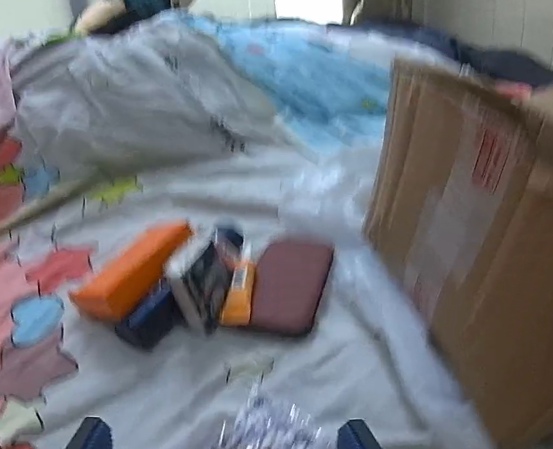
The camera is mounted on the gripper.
the surface at column 491, row 222-the surface at column 409, row 325 closer to camera	the surface at column 491, row 222
the surface at column 471, row 376 range from camera	22 centimeters
the surface at column 491, row 222 to the surface at column 298, row 444 straight line	17 centimeters
more distant: the surface at column 298, row 444 or the surface at column 99, row 248	the surface at column 99, row 248
the surface at column 85, row 85 distance from lens	48 centimeters
depth reading for the surface at column 332, row 444	21 centimeters
measured distance the surface at column 471, row 376 to the surface at column 85, row 85	54 centimeters
